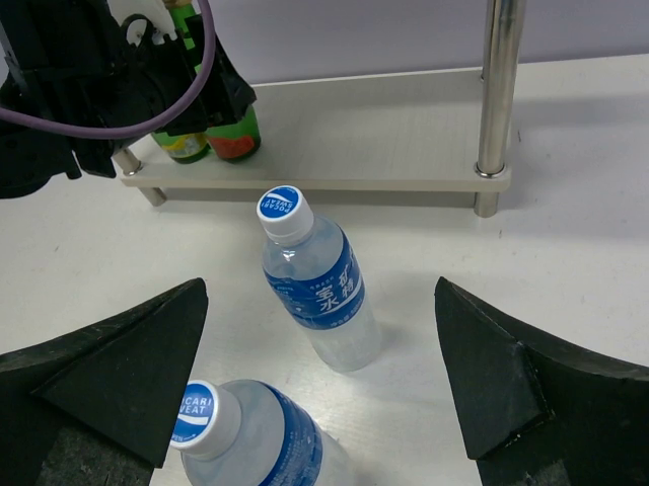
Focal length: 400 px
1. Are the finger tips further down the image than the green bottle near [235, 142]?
Yes.
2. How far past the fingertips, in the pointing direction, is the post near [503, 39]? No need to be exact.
22 centimeters in the pointing direction.
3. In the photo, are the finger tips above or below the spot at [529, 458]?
The finger tips appear above the spot at [529, 458] in the photo.
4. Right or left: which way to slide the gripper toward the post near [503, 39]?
From what I can see, right.
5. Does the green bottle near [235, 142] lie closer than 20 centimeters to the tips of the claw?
no
